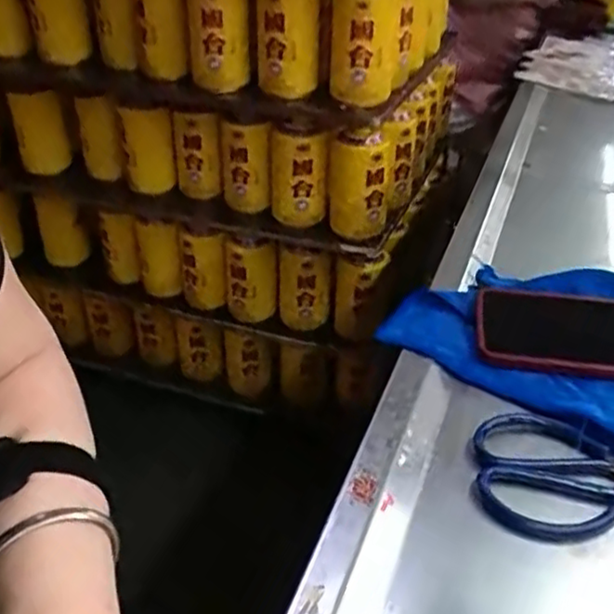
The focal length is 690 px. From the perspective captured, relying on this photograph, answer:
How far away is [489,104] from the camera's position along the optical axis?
1.357 metres

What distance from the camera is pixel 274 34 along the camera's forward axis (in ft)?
3.062

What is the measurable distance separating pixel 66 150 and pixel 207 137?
1.006 ft

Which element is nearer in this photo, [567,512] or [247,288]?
[567,512]

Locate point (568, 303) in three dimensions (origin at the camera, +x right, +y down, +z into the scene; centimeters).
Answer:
(21.1, -0.3, 55.5)

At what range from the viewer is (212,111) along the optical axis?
106.5 cm

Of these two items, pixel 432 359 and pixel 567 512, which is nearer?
pixel 567 512

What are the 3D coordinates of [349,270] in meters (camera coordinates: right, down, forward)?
(0.067, -0.057, 1.075)

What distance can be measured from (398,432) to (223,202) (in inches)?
29.77

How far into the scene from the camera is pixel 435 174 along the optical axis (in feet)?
4.385

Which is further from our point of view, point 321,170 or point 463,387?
point 321,170

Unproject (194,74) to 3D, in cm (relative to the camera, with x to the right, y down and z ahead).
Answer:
(-16.7, -34.6, 102.0)

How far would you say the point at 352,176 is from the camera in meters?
0.992

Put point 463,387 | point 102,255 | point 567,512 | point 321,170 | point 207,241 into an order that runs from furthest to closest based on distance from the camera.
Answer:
point 102,255, point 207,241, point 321,170, point 463,387, point 567,512

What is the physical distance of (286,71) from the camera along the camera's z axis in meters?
0.958

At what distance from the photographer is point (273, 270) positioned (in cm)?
114.3

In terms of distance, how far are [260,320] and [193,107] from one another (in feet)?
1.216

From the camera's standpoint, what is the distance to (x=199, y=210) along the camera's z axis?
115.7cm

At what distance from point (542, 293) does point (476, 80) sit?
3.103ft

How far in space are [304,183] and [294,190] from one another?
1.8cm

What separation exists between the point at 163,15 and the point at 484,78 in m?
0.640

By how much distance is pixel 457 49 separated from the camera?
4.605 ft

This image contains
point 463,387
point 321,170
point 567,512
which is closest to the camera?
point 567,512
